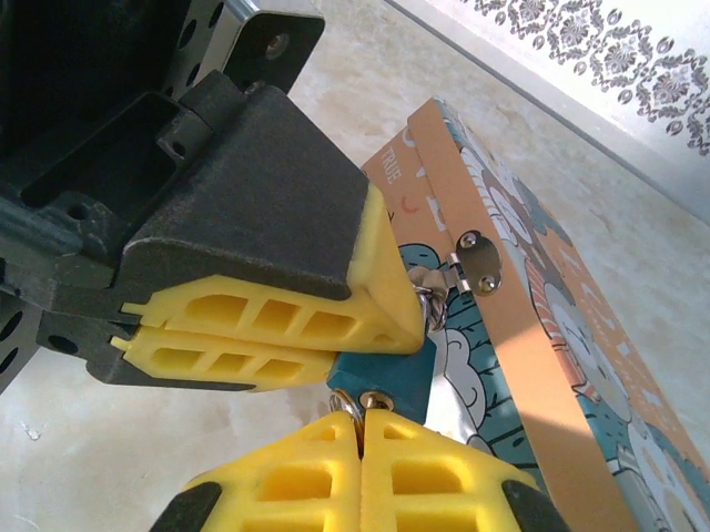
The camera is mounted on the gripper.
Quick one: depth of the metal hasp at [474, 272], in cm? 12.3 cm
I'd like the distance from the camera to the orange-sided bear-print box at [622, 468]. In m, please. 0.090 m
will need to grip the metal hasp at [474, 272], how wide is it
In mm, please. 16 mm
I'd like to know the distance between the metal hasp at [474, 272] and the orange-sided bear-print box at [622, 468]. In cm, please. 5.7 cm
